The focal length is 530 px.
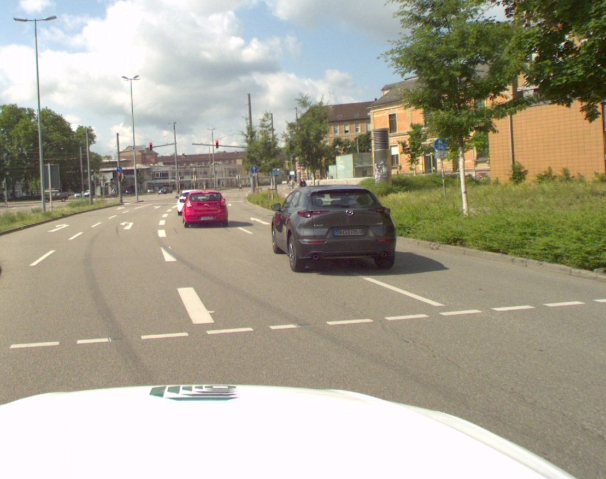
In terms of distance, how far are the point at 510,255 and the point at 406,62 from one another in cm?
462

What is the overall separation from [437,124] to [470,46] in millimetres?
2389

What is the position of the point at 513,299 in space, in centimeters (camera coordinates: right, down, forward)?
(250, 70, 749)

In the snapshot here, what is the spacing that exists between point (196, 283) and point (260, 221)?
1472cm

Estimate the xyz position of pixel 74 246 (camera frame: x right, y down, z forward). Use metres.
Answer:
(-6.49, 0.25, 14.12)

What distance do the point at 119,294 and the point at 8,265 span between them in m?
4.40

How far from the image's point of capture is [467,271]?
381 inches

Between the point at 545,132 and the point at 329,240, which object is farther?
the point at 545,132

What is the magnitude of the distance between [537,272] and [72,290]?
737cm

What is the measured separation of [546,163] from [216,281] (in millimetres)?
28646

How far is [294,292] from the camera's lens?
25.7 feet

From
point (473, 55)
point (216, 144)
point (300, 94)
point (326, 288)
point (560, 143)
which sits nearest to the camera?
point (326, 288)

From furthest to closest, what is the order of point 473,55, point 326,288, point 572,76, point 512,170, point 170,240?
point 512,170 > point 572,76 > point 170,240 > point 473,55 > point 326,288

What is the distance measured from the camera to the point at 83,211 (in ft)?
113

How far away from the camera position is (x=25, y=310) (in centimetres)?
646

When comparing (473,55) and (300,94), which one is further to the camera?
(300,94)

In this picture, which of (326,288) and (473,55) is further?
(473,55)

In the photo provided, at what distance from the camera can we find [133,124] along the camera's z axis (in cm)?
5818

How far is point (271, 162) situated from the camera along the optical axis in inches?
1360

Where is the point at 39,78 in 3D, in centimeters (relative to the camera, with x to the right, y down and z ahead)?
(-1600, -957, 2891)

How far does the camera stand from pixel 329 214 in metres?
8.76

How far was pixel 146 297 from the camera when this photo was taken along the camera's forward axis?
24.5 ft

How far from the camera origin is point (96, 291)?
7725 mm
